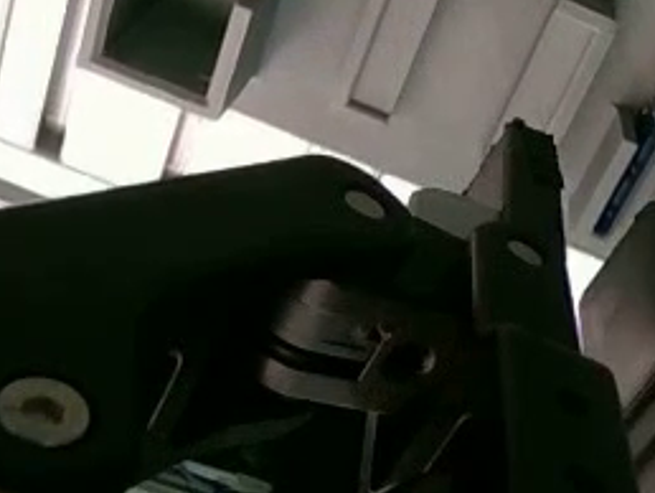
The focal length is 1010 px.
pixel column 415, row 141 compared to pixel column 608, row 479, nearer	pixel column 608, row 479
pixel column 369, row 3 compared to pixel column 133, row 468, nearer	pixel column 133, row 468
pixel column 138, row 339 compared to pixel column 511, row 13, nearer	pixel column 138, row 339
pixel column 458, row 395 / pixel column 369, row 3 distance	19.5 centimetres
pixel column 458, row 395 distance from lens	9.9 centimetres
